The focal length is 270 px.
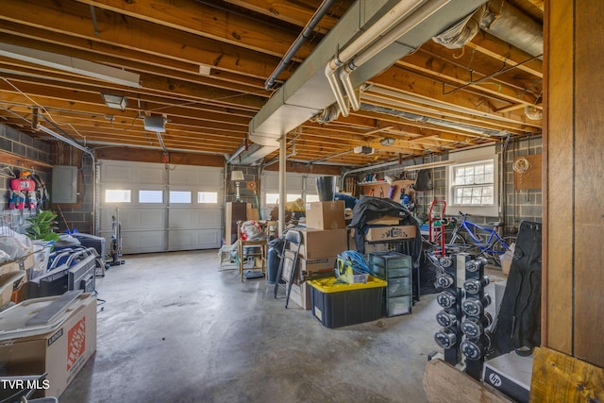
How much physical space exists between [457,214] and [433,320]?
157 inches

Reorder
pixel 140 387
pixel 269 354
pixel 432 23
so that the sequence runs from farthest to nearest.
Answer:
pixel 269 354
pixel 140 387
pixel 432 23

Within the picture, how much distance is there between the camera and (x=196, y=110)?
13.3ft

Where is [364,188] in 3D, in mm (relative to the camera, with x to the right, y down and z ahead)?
(2170, -457, 9188)

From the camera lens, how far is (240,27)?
2.14 metres

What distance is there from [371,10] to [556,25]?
0.88 m

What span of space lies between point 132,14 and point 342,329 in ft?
10.5

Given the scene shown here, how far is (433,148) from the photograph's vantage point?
631 cm

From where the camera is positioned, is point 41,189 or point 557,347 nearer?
point 557,347

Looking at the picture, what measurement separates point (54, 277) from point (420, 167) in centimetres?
714

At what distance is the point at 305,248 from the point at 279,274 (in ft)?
2.25

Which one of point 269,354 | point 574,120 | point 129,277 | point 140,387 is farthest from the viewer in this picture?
point 129,277

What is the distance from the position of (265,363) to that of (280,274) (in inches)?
63.8

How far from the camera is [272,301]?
353 cm

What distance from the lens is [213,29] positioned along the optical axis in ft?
6.77

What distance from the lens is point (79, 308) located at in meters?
2.07

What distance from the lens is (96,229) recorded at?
21.1 ft

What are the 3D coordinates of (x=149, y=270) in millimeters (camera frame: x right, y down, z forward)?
(-2976, 1345, 5188)

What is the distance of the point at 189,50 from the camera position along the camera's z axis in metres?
2.37

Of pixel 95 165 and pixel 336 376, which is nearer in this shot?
pixel 336 376

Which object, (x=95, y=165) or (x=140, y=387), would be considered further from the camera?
(x=95, y=165)

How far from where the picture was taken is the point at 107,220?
21.5 ft

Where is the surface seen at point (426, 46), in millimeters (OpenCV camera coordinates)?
(1116, -1392, 2389)
